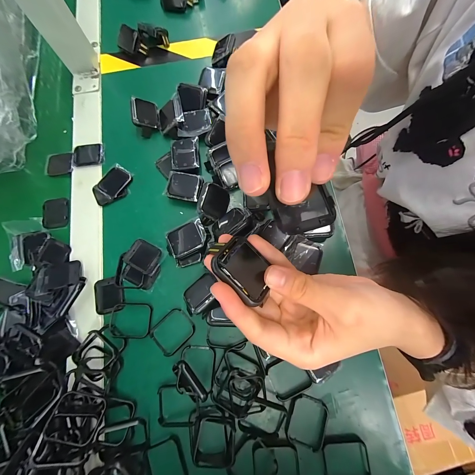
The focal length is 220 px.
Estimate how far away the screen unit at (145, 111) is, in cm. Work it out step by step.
Endpoints: (142, 99), (142, 127)
True size ≈ 3.9 cm
Size in pixels = 127 − 99 = 28 px
Distance = focal length × true size ÷ size in pixels = 220 × 3.9 ÷ 28 = 30.6 cm
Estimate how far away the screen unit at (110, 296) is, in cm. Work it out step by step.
Endpoints: (108, 277), (108, 313)
True size ≈ 4.2 cm
Size in pixels = 313 − 277 = 36 px
Distance = focal length × true size ÷ size in pixels = 220 × 4.2 ÷ 36 = 25.7 cm
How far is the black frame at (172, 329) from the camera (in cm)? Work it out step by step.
Endpoints: (157, 346), (188, 316)
True size ≈ 4.8 cm
Size in pixels = √((188 − 157)² + (346 − 316)²) = 43 px
Distance = focal length × true size ÷ size in pixels = 220 × 4.8 ÷ 43 = 24.6 cm
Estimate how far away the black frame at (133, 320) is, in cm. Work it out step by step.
Endpoints: (110, 320), (151, 320)
True size ≈ 4.6 cm
Size in pixels = 151 − 110 = 41 px
Distance = focal length × true size ÷ size in pixels = 220 × 4.6 ÷ 41 = 24.7 cm
